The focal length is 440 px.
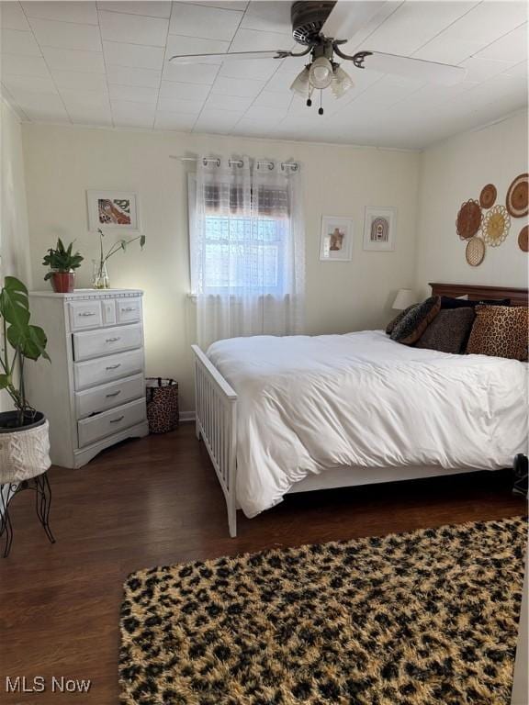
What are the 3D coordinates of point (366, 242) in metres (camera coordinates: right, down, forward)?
(1.03, -1.11, 4.43)

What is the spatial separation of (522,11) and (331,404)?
6.67ft

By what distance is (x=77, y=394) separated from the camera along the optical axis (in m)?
3.05

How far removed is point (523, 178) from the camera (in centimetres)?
319

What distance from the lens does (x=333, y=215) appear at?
4.30 metres

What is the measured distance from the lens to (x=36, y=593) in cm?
184

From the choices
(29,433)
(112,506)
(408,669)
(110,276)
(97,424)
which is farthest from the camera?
(110,276)

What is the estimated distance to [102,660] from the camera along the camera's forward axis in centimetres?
152

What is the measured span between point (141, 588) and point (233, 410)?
2.77 feet

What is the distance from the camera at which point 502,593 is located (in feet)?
5.96

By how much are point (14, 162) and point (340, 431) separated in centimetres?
307

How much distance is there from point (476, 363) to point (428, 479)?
2.73 feet

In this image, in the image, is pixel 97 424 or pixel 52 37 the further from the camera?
pixel 97 424

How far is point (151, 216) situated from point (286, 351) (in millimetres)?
1881

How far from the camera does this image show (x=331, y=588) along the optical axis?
6.07 ft

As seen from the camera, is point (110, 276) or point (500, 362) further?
point (110, 276)

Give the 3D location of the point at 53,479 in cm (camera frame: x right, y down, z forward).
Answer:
(-139, 84, 290)

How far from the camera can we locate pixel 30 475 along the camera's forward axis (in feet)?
6.84

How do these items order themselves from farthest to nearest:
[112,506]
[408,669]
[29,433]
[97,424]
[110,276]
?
1. [110,276]
2. [97,424]
3. [112,506]
4. [29,433]
5. [408,669]

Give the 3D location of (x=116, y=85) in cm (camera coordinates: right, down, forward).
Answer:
(-95, -171, 281)

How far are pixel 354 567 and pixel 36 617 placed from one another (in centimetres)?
133

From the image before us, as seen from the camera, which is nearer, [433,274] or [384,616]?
[384,616]

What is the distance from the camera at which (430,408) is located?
95.1 inches
